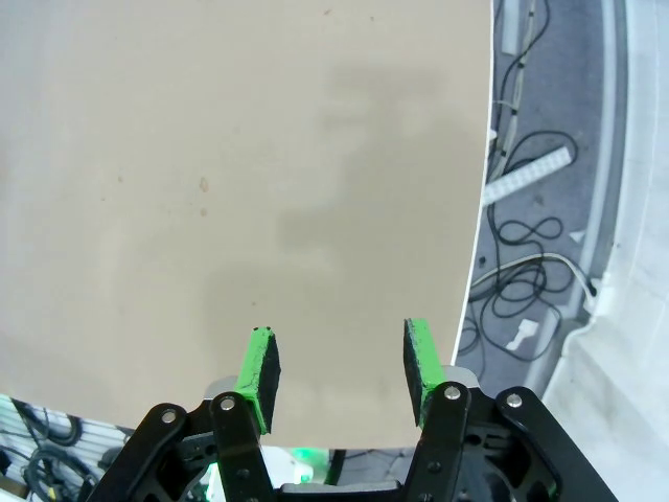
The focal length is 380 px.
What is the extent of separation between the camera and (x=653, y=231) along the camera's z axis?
952 mm

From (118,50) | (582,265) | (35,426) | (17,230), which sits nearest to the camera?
(118,50)

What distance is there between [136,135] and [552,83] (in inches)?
50.36

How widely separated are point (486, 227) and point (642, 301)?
25.13 inches

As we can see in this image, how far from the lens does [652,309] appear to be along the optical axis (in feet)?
3.048

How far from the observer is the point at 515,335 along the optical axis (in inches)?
53.94

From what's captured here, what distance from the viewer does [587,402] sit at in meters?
1.170

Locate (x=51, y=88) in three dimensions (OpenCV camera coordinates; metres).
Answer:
(-0.251, -0.150, 0.243)

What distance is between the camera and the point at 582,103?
105.6 centimetres

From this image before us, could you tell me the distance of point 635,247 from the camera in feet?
3.442

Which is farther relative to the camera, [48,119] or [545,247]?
[545,247]

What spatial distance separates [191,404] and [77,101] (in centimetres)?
31.6

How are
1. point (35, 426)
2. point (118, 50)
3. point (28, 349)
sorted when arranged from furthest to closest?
point (35, 426) > point (28, 349) > point (118, 50)

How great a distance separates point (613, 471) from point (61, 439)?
1627mm

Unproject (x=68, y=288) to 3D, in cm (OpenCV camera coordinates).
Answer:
(-26.5, 3.0, 31.0)

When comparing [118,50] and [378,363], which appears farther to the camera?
[378,363]

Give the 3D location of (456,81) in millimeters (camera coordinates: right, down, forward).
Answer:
(92, -135, 256)

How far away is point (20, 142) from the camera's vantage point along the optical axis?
0.257 m

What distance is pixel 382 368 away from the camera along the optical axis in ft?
1.140

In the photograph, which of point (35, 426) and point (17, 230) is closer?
point (17, 230)

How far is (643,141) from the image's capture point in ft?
3.225

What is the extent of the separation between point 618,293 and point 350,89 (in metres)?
1.372

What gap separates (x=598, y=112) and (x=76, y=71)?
4.855 ft
